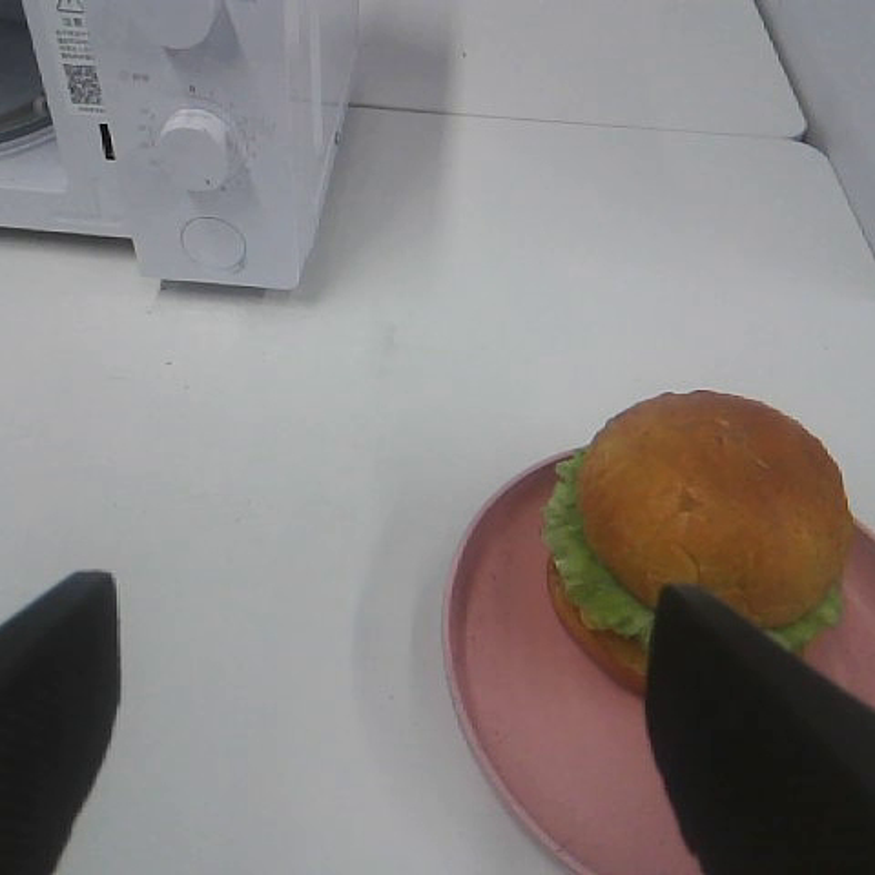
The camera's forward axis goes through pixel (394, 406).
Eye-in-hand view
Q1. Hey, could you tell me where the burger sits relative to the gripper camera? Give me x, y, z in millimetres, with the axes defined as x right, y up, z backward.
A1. (107, -29, -313)

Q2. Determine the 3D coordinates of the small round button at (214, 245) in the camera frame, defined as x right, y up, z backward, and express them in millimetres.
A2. (-98, 87, -495)

